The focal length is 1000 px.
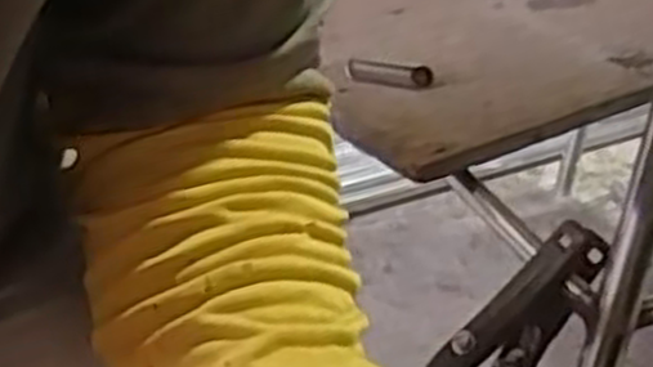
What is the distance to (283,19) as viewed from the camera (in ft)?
1.156

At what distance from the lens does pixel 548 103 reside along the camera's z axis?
0.836m

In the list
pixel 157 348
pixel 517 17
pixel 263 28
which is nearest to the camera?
pixel 157 348

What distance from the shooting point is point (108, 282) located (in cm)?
34.4

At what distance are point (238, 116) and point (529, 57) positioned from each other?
591mm

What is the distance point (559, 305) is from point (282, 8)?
15.71 inches

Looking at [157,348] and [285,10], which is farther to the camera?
[285,10]

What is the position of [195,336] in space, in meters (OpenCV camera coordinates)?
(-0.041, 0.047, 0.312)

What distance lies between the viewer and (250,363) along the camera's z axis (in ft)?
0.990

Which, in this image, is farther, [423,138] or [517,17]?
[517,17]

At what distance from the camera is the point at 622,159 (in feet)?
5.499

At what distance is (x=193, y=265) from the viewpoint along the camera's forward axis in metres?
0.326

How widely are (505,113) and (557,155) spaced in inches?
34.17

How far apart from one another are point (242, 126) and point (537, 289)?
0.375 m

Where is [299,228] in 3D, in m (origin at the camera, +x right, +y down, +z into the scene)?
(-0.009, 0.015, 0.341)

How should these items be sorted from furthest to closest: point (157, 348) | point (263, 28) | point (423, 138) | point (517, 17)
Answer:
point (517, 17), point (423, 138), point (263, 28), point (157, 348)

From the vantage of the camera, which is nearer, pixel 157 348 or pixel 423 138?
pixel 157 348

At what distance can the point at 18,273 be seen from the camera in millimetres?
392

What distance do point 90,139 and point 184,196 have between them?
5.7cm

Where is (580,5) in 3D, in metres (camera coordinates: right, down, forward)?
(0.248, -0.176, 1.003)

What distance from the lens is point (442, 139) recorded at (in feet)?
2.484

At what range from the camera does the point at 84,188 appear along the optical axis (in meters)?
0.372

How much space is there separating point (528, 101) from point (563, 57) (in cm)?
10.4
